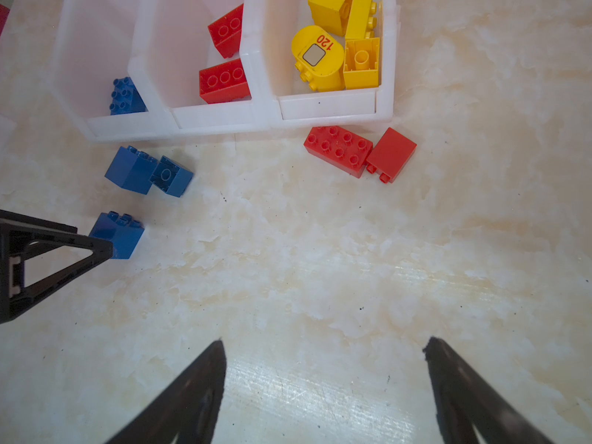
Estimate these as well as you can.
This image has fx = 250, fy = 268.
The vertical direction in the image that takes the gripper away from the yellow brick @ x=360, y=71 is down.
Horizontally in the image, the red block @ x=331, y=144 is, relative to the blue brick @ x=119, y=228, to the right.
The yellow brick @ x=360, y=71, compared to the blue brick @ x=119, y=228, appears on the right side in the image.
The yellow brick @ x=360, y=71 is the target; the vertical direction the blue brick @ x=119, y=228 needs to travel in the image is up.
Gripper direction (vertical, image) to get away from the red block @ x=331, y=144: down.
